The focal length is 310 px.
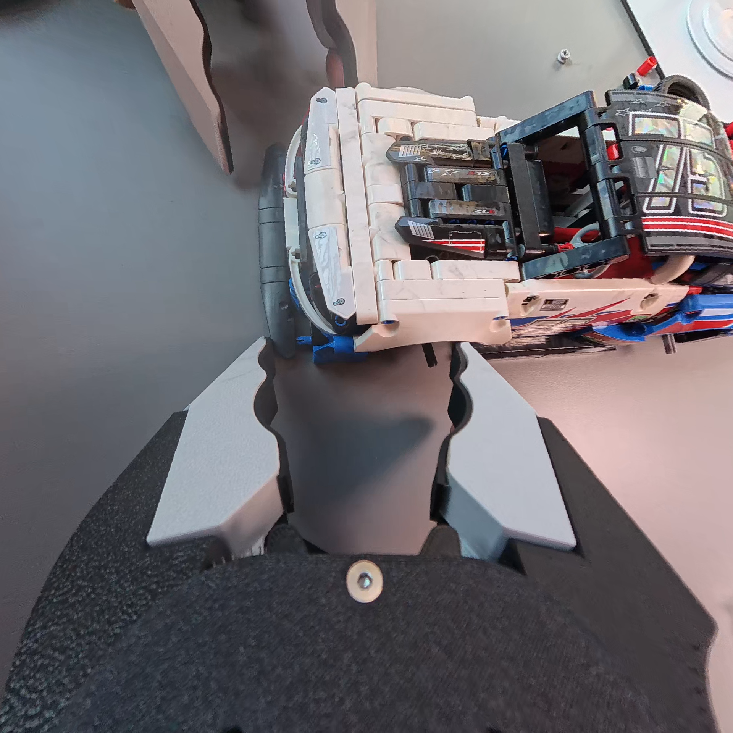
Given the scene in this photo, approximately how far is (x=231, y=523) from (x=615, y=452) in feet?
0.68

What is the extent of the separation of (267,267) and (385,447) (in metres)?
0.11

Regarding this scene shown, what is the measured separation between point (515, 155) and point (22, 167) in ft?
0.74

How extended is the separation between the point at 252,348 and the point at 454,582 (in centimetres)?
10.0

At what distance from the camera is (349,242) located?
119 millimetres

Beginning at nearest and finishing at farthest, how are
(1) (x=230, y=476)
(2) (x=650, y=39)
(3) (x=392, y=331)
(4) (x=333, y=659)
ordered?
(4) (x=333, y=659)
(1) (x=230, y=476)
(3) (x=392, y=331)
(2) (x=650, y=39)

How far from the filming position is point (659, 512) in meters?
0.18

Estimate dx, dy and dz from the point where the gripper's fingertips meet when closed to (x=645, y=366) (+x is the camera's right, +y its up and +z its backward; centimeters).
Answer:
(17.5, -1.5, -4.0)

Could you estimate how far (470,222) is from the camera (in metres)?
0.13

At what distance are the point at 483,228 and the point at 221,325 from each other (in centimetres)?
12.5

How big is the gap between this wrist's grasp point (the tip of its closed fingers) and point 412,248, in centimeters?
4.7

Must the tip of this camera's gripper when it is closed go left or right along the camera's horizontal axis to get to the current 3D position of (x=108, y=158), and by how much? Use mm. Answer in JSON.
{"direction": "left", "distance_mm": 127}

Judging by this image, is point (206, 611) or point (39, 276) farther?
point (39, 276)

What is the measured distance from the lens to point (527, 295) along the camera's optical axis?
0.13 metres

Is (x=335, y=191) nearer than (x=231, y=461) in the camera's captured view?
No

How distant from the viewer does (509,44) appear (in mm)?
215

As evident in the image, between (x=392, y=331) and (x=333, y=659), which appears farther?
(x=392, y=331)

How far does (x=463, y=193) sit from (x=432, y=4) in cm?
18.9

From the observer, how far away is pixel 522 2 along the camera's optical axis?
0.22 m

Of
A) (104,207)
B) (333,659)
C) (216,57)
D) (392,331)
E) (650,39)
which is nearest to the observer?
(333,659)

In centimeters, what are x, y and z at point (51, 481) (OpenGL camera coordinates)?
(-12.9, -4.7, -12.6)

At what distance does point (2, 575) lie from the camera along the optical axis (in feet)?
0.39

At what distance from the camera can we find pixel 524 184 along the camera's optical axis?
0.433 feet

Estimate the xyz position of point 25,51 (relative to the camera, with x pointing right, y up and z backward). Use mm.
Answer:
(-168, 156, -152)

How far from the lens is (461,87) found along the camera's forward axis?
20.1 centimetres

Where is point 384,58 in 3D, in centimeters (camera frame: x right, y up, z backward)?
(1.1, 19.3, -19.3)

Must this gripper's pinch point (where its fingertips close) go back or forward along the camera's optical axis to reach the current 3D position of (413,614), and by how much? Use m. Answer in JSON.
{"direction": "back", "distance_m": 0.107}
